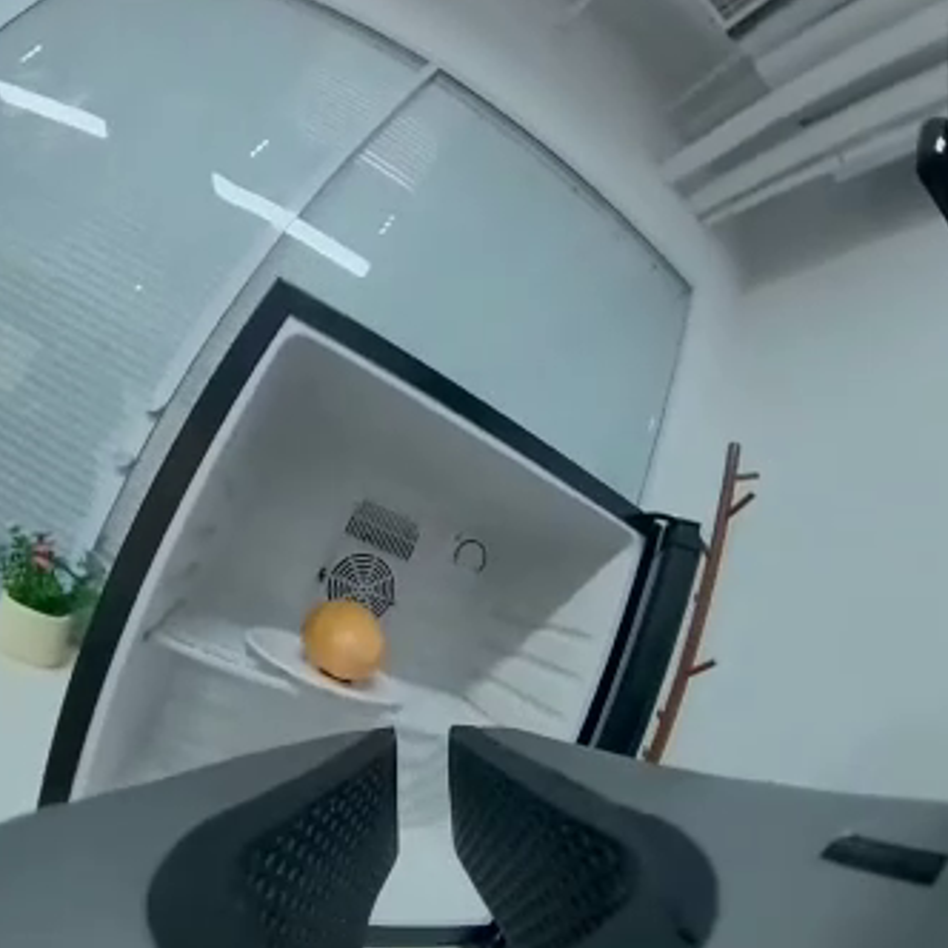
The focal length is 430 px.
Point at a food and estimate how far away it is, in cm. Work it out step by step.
Position in the image: (344, 643)
Edge pixels: (304, 641), (384, 641)
Size in pixels = 384 - 304 = 80 px
True size ≈ 6.7 cm
Distance = focal length × true size / size in pixels = 430 × 6.7 / 80 = 36.0 cm
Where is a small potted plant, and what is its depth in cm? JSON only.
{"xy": [41, 603], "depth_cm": 46.0}
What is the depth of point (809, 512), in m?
0.872
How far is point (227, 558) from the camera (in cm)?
42.9
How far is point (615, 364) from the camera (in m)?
1.060
